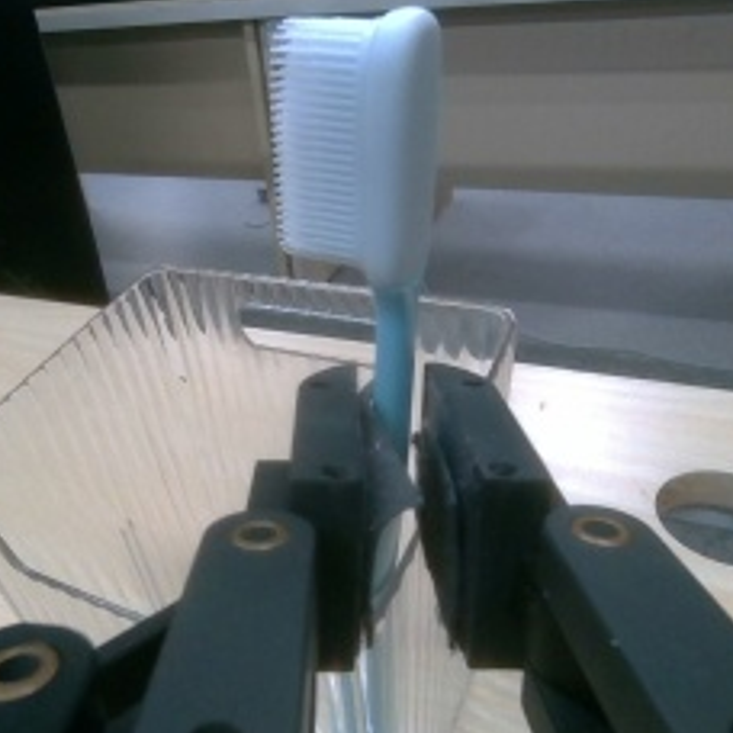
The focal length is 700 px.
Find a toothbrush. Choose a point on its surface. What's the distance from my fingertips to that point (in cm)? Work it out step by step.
Where the fingertips would meet: at (382, 416), depth ≈ 11.2 cm
Toothbrush: at (355, 65), depth ≈ 8.0 cm
Forward = object depth − fingertip depth = 8.0 − 11.2 = -3.2 cm
Right of the fingertips ≈ -0.6 cm
Down from the fingertips ≈ -4.2 cm
Distance = √(forward² + right² + down²) = √((-3.2)² + (-0.6)² + (-4.2)²) = 5.3 cm
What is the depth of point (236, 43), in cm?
155.7
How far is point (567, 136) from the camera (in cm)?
137.9
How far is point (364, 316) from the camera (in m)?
0.184
